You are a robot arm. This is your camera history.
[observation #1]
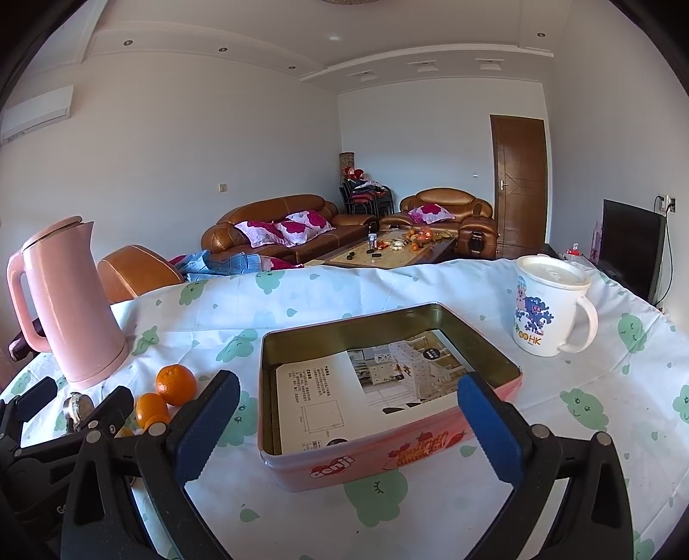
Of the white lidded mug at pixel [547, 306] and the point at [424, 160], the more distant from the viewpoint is the point at [424, 160].
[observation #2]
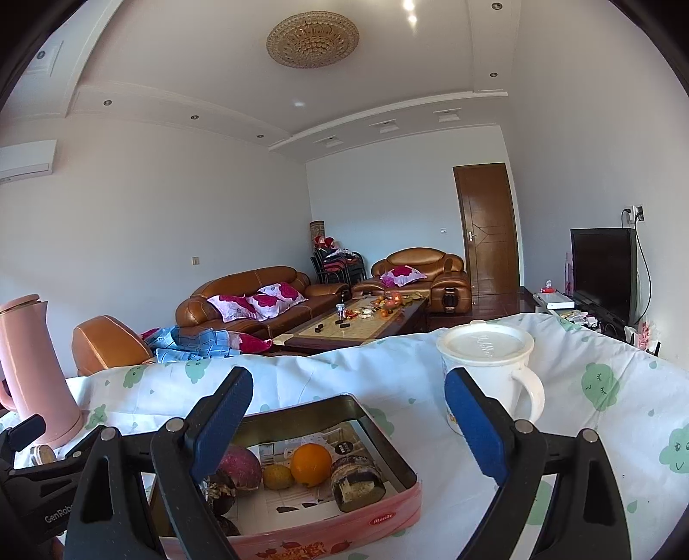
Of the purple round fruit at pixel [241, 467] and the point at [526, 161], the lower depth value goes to the purple round fruit at pixel [241, 467].
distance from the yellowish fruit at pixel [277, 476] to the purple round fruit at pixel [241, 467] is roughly 0.03 m
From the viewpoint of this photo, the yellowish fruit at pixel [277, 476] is 0.18 m away.
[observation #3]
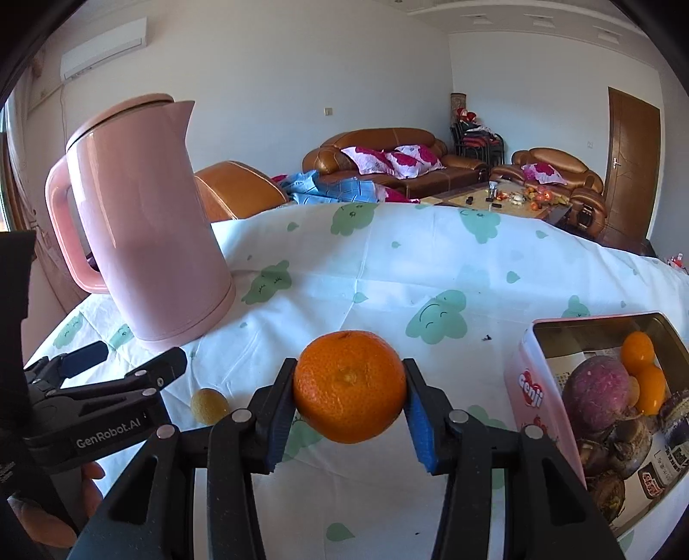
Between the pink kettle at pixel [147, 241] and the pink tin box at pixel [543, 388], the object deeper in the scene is the pink kettle.
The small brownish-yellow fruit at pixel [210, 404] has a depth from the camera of 0.15 m.
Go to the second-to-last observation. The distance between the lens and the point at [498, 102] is 2.46 m.
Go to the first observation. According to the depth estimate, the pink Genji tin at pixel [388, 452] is 0.15 m from the camera.
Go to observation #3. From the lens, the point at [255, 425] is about 0.07 m away.
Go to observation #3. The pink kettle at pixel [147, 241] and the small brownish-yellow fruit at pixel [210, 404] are 0.14 m apart.
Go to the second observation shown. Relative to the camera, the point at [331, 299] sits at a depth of 3.30 m.
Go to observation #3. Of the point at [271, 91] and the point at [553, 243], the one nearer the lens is the point at [553, 243].
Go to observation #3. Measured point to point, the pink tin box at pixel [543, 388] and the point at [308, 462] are 0.14 m apart.
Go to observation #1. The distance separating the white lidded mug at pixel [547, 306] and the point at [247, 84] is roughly 3.75 m.
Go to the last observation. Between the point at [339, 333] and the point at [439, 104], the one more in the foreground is the point at [339, 333].
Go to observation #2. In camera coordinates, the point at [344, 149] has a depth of 4.23 m.
